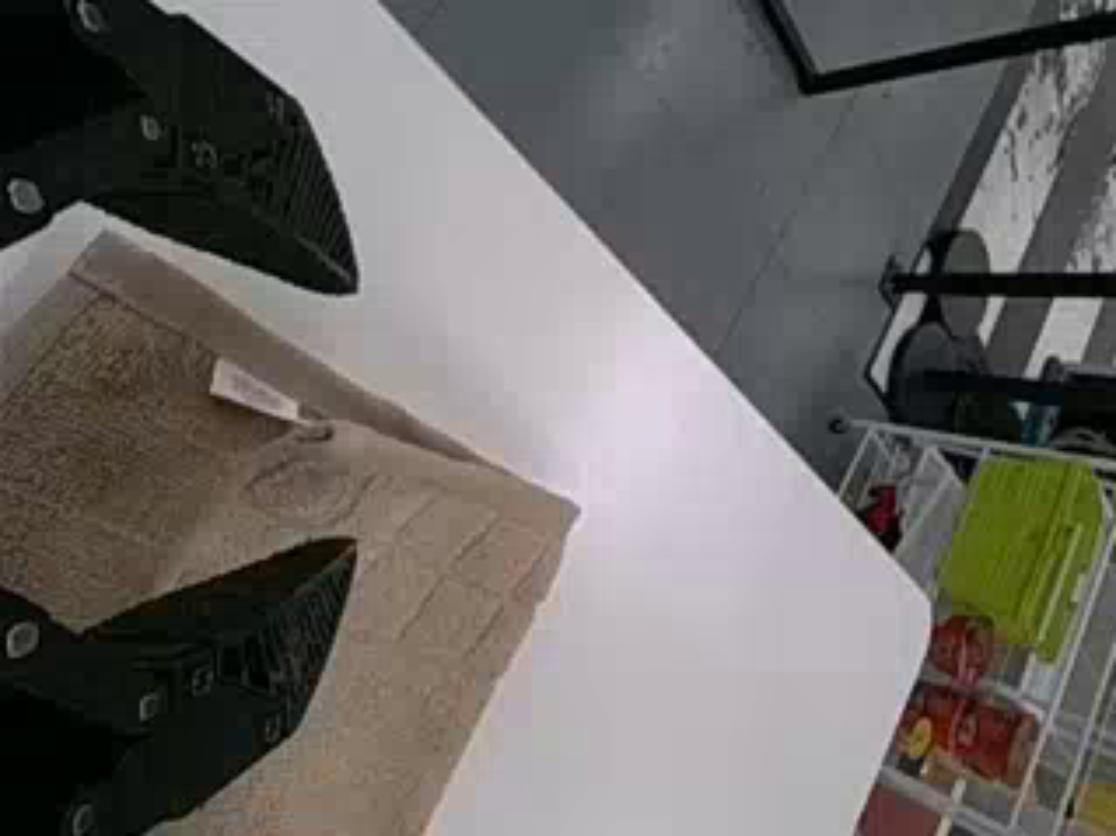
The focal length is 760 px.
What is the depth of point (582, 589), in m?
0.32
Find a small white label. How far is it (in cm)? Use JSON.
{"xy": [239, 390], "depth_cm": 20.6}
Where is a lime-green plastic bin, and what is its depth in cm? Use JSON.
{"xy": [1023, 547], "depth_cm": 140.7}
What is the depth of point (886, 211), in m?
1.89
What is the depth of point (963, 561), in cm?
146.5
